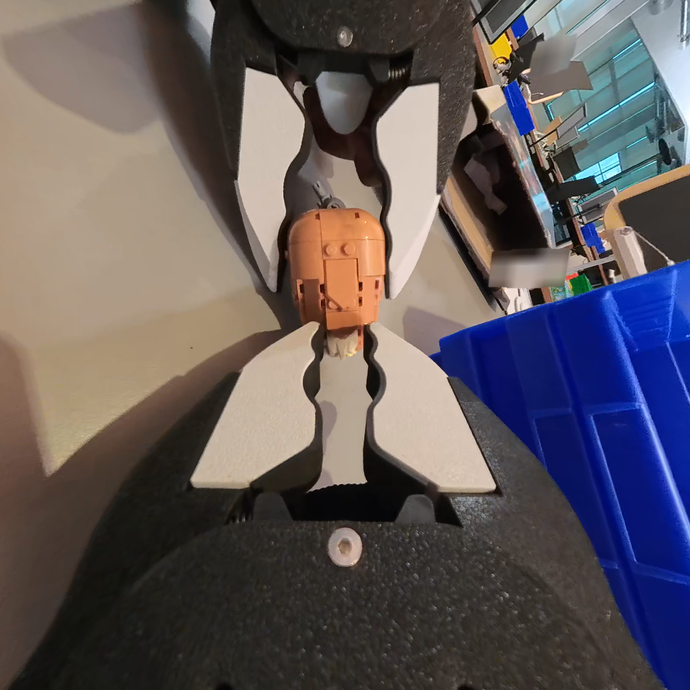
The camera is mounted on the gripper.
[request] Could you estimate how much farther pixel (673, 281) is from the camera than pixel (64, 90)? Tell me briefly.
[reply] Pixel (673, 281) is farther by 35 millimetres.
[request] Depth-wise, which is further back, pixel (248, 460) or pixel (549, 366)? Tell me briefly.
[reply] It would be pixel (549, 366).
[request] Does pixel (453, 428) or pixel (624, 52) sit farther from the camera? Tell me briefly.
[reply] That's pixel (624, 52).
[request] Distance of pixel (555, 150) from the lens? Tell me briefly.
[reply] Approximately 4193 millimetres.
